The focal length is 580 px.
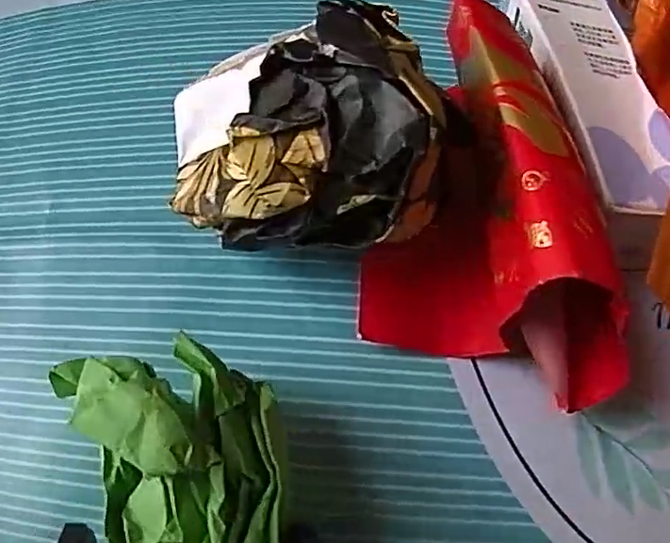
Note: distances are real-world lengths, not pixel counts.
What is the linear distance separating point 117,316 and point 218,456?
6.7cm

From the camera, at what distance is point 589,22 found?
0.544 feet

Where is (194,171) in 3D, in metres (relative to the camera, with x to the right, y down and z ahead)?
(-0.035, -0.027, 0.146)

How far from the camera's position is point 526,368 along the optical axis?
0.502 ft

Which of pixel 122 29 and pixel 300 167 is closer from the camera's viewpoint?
pixel 300 167

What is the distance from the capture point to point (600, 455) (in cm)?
14.4

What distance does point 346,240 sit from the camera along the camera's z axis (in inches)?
5.35

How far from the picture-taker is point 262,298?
6.24 inches

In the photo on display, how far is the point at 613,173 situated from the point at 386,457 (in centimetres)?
9.7

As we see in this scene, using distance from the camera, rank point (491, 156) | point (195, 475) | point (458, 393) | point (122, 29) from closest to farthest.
point (195, 475)
point (491, 156)
point (458, 393)
point (122, 29)

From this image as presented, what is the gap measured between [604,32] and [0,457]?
230 mm

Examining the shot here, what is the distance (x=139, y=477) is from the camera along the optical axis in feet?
0.348

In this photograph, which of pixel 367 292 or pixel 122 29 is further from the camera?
pixel 122 29

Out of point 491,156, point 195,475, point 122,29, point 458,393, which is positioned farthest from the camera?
point 122,29

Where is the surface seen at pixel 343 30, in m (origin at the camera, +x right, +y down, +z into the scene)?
(0.005, -0.057, 0.129)

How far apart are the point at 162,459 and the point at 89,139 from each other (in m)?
0.127

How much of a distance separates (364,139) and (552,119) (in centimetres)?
4.6

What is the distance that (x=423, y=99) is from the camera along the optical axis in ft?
0.374

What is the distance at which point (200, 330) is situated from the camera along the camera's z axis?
0.154m

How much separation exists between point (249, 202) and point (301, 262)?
0.123 feet

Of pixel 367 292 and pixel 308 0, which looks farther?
pixel 308 0

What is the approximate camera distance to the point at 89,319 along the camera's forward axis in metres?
0.155

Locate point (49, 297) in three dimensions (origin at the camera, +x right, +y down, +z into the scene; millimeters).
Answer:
(-85, 6, 157)
